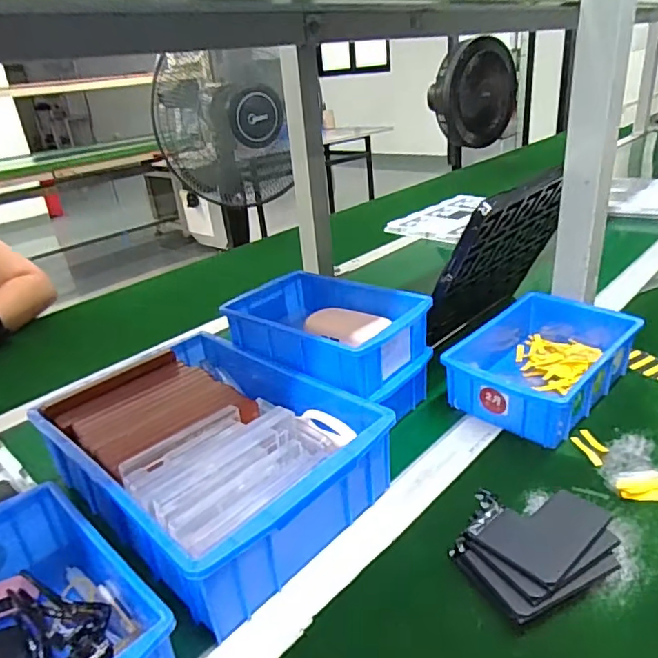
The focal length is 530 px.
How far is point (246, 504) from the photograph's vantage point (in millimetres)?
386

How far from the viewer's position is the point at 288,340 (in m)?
0.528

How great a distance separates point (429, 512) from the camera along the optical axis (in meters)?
0.453

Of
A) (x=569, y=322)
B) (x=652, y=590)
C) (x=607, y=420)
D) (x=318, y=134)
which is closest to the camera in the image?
(x=652, y=590)

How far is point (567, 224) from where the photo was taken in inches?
23.76

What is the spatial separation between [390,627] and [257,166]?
2.391m

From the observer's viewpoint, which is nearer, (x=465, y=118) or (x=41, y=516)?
(x=41, y=516)

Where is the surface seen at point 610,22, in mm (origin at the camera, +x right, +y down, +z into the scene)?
(263, -287, 499)

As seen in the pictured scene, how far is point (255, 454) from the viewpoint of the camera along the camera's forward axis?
1.392 feet

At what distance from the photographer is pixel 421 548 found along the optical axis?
41.7 cm

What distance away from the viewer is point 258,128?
1190 millimetres

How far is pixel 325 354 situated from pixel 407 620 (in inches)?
8.92

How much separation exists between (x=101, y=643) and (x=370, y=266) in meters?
0.759

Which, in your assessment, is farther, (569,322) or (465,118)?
(465,118)

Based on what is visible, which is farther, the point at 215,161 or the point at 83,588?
the point at 215,161

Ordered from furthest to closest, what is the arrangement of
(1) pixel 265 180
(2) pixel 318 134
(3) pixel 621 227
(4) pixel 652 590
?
1. (1) pixel 265 180
2. (3) pixel 621 227
3. (2) pixel 318 134
4. (4) pixel 652 590

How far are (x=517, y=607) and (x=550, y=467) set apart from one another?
16.7 cm

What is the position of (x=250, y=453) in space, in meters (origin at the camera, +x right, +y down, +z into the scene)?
(-0.063, 0.099, 0.427)

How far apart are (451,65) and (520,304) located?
1.160 m

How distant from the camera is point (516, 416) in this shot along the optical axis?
1.701 feet

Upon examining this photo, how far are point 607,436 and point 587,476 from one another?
0.066 metres

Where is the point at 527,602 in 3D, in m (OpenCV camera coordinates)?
(0.131, 0.180, 0.351)

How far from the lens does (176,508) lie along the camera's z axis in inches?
14.82
